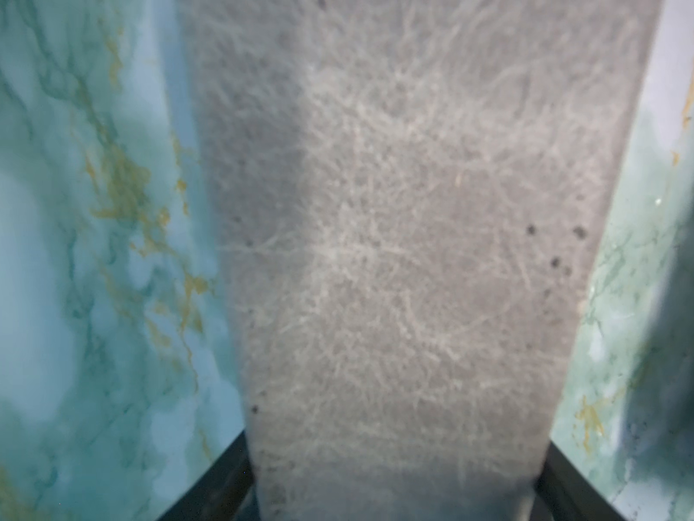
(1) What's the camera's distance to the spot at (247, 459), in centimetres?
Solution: 7.8 centimetres
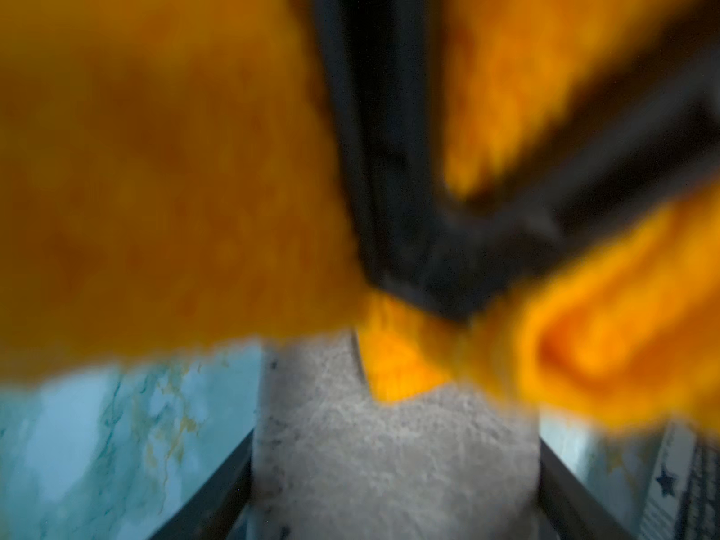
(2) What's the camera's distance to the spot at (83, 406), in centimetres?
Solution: 15.7 centimetres
